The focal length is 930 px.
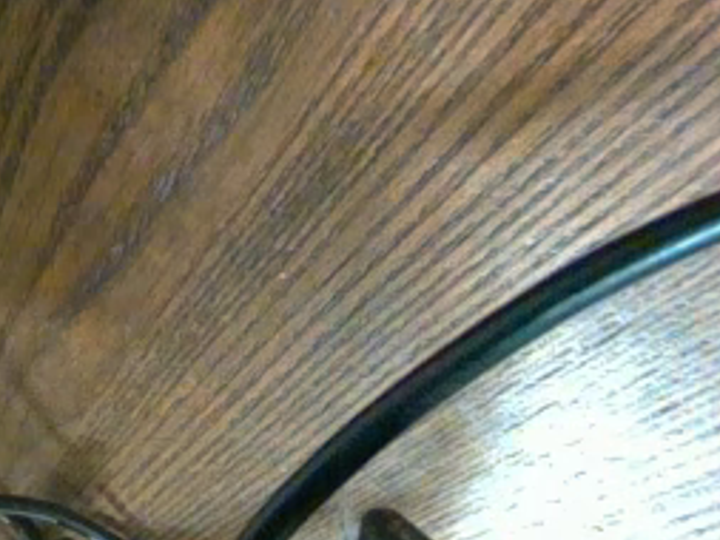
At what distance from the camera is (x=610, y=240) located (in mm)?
103

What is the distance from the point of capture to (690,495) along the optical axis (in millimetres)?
125

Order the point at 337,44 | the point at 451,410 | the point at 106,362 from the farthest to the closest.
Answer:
the point at 106,362
the point at 451,410
the point at 337,44

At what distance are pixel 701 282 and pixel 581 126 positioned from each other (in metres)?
0.02

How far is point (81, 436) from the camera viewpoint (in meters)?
0.17

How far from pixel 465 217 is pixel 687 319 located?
0.03 m

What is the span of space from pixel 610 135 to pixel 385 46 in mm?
23

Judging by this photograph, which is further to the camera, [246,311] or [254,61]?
[246,311]

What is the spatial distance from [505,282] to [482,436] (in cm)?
2.8

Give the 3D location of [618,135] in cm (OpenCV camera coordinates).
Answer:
(2.4, -1.3, 9.6)

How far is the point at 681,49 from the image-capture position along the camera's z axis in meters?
0.09

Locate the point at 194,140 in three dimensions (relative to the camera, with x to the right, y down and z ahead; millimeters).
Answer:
(-21, -16, 115)

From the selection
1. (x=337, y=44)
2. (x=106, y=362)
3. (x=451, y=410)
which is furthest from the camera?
(x=106, y=362)

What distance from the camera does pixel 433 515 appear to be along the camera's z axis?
0.483 ft

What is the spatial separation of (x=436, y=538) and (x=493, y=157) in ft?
0.23

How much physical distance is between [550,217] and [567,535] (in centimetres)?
5.4

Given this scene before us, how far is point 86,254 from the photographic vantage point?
13.7 centimetres

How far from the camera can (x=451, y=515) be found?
0.477 ft

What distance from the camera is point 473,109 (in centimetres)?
9.9

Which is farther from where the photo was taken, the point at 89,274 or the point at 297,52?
the point at 89,274

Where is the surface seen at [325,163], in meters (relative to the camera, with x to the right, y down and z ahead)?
(-0.004, -0.012, 0.110)

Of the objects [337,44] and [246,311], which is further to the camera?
[246,311]

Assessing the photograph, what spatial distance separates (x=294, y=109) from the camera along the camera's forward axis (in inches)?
4.18
